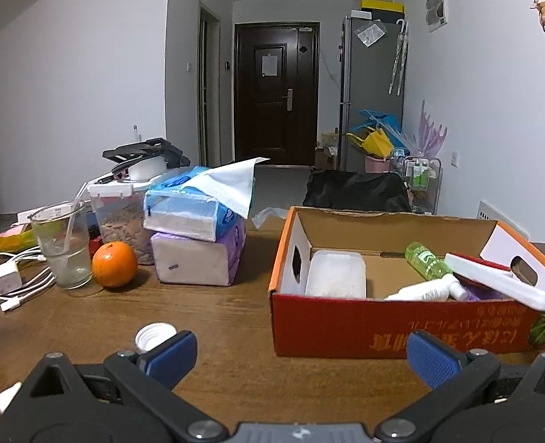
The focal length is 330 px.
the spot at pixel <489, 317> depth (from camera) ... 0.237 meters
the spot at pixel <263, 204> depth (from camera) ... 3.121 meters
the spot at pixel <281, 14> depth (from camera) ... 3.920 meters
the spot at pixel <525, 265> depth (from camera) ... 0.334 meters
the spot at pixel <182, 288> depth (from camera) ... 0.395 meters
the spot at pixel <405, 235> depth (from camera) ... 0.453 meters
